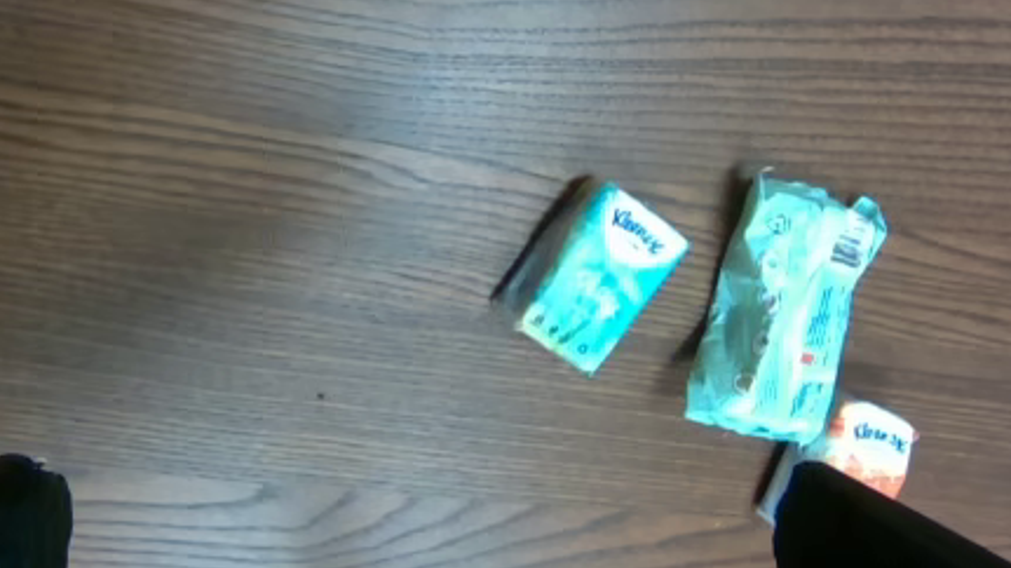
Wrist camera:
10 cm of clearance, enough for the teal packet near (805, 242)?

yes

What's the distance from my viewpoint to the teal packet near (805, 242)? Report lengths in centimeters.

34.3 cm

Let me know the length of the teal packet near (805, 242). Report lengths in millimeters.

115 mm

